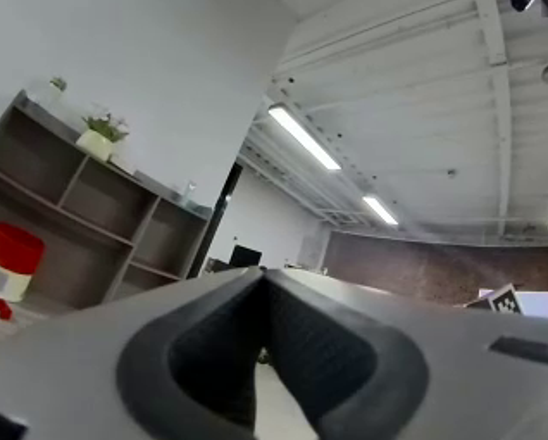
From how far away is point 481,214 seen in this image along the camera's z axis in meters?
3.632

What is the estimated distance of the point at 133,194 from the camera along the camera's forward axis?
100.9 centimetres

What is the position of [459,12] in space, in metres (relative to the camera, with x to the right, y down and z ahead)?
(1.263, -1.216, 1.142)

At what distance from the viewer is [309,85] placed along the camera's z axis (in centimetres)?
230.2

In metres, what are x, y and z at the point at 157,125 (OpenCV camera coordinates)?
(-0.521, -0.405, 1.028)

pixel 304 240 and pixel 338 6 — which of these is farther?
pixel 304 240

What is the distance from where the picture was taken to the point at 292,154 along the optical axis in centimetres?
365.1

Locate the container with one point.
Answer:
(9, 261)

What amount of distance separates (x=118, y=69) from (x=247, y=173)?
12.516 feet

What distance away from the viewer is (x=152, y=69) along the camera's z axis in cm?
95.2

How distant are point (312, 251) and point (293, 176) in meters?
1.795

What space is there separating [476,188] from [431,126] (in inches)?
56.47

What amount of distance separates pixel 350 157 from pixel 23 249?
3.420 meters

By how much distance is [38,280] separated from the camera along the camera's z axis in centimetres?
79.0

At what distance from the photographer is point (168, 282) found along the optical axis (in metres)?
1.182

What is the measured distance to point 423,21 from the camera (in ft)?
4.262

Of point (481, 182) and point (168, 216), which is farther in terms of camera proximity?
point (481, 182)

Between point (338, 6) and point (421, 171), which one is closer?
point (338, 6)
